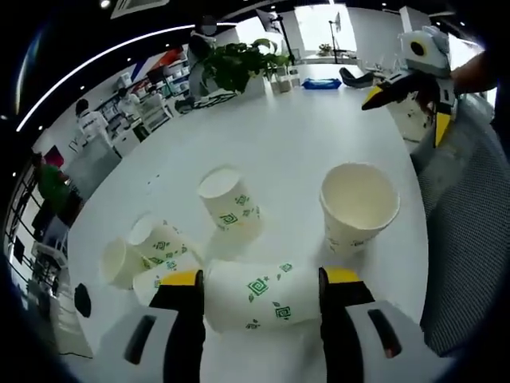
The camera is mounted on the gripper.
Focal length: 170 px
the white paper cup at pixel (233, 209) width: 2.1 inches
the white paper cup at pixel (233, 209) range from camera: 7.2 inches
